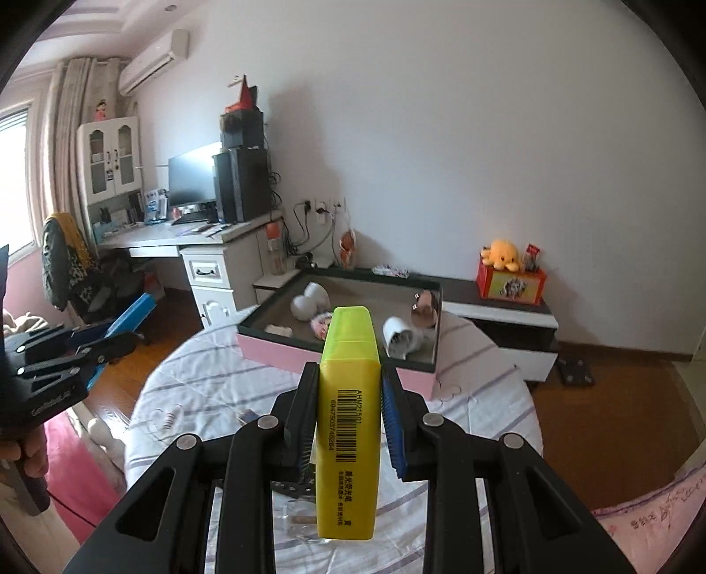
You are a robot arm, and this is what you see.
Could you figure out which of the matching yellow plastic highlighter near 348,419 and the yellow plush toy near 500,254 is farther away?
yellow plush toy
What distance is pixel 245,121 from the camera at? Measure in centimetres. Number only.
104.0
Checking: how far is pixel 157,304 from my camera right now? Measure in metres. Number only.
2.002
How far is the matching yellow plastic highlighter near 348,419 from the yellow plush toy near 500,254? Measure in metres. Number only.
1.218
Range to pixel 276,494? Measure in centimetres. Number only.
20.5
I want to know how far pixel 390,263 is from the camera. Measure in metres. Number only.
1.439
